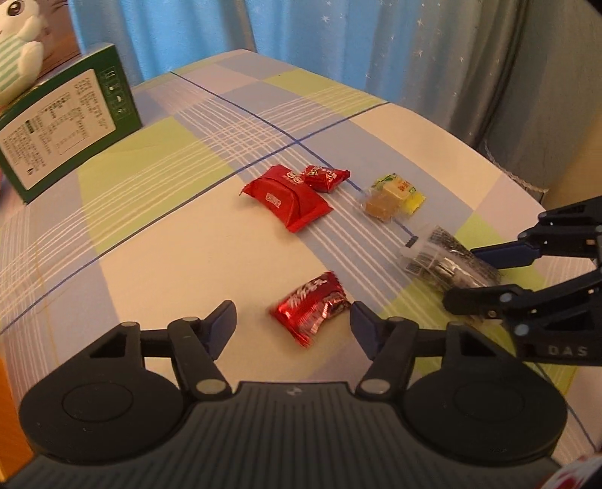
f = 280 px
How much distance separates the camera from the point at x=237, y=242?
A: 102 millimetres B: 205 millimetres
B: 205 millimetres

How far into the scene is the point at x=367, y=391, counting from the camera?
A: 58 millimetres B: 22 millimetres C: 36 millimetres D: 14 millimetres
A: 58 millimetres

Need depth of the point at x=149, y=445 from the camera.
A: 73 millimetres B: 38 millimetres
B: 38 millimetres

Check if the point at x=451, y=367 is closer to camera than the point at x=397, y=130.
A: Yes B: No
A: Yes

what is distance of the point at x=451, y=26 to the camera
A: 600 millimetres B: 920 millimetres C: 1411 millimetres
A: 600 millimetres

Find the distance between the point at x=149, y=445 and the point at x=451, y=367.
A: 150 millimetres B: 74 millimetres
B: 74 millimetres

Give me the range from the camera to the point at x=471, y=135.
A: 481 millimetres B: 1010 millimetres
B: 1010 millimetres

